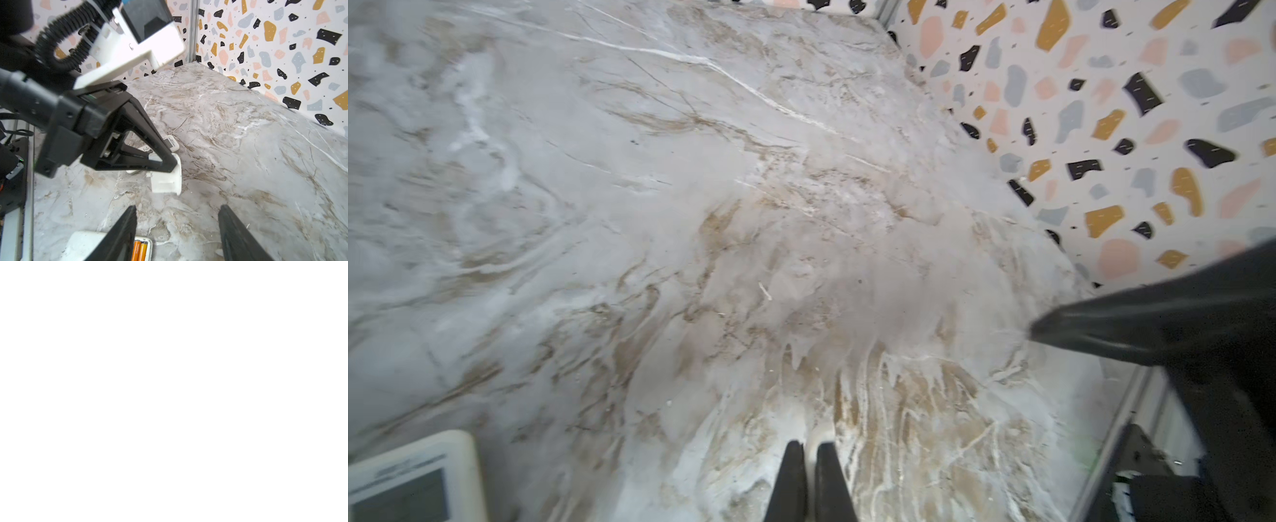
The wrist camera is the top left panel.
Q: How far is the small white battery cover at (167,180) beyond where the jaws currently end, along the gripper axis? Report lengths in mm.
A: 60mm
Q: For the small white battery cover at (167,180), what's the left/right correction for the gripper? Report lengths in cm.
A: left by 1.1cm
